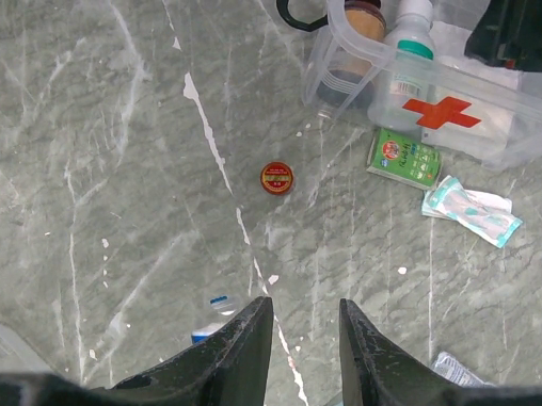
Operator: Is the width of the green box at <400, 159> greater than 5 centimetres?
a. Yes
b. No
Robot: b
Operator: quick one: in the image, would the green box at <400, 159> go down or up to get to the brown bottle?
a. up
b. down
Robot: a
